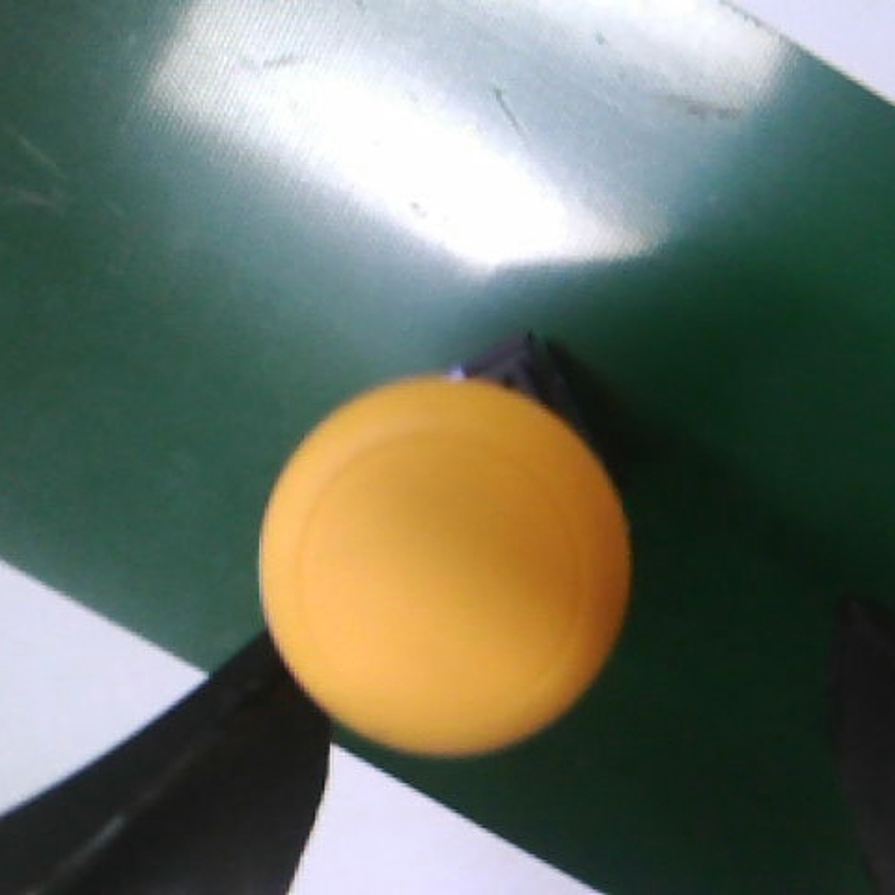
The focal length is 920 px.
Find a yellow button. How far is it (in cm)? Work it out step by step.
Position in the image: (448, 567)
Endpoints: (444, 379), (444, 754)
Size in the image = 754 − 379 = 375 px
Real size ≈ 3.4 cm
Distance from the camera = focal length × real size ÷ size in the image = 920 × 3.4 ÷ 375 = 8.3 cm
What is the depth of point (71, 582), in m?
0.17
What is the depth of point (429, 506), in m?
0.08
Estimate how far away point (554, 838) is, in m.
0.18
